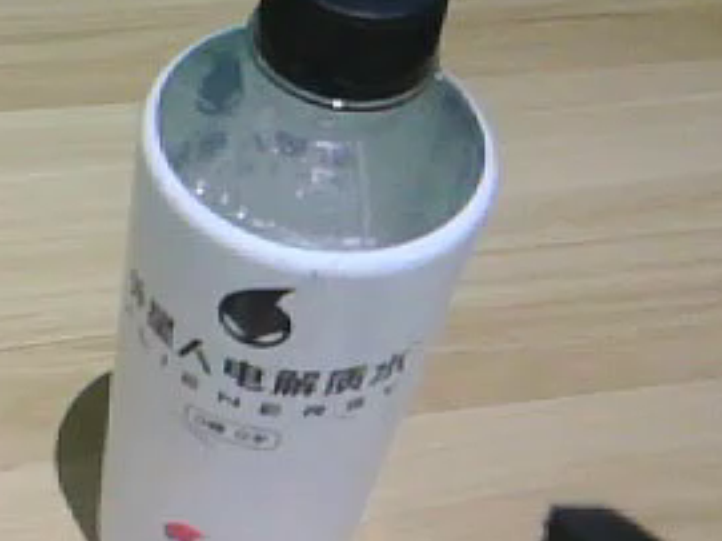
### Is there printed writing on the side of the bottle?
Yes, there is printed writing on the bottle's side.

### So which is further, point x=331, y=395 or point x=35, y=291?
Point x=35, y=291

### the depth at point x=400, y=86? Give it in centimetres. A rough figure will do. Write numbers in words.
Twenty-two centimetres

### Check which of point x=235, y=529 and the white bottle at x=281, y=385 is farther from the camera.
Point x=235, y=529

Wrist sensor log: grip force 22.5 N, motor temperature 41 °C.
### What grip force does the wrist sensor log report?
The reported grip force is 22.5 N.

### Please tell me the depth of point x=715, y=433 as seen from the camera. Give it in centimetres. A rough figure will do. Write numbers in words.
Forty-one centimetres

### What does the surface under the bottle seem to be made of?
Light wood or wood-look laminate

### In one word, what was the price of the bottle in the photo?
Unknown

